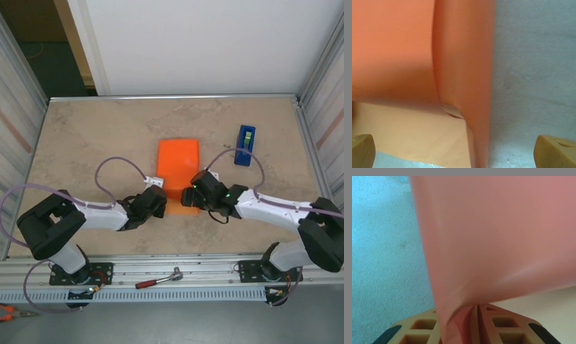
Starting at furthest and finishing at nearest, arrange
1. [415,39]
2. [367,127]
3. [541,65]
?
[367,127], [541,65], [415,39]

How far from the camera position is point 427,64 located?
0.228 ft

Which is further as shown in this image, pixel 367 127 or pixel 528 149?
pixel 367 127

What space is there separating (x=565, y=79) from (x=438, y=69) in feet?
0.31

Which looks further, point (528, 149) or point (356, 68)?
point (528, 149)

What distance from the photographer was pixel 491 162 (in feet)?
0.46

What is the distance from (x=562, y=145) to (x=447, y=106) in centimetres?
5.3

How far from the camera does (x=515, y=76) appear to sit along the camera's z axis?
13.4cm

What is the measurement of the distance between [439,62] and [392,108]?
0.360ft

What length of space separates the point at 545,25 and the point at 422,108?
9.9cm

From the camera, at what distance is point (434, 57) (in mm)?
69

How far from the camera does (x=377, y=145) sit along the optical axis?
169 millimetres

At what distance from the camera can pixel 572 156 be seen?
73 mm

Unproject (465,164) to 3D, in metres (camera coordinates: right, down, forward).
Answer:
(0.001, 0.062, 0.145)

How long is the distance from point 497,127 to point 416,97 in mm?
79

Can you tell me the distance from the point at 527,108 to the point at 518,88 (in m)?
0.01

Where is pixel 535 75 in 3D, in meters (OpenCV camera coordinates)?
(0.049, -0.006, 0.130)

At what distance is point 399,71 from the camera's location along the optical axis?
0.07 metres

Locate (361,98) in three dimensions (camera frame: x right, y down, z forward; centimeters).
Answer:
(-5.0, 0.7, 8.8)

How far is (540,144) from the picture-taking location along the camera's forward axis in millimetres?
93

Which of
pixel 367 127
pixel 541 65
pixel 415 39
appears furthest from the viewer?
pixel 367 127

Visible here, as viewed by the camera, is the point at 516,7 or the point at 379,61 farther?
the point at 516,7

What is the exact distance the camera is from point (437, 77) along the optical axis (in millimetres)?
71
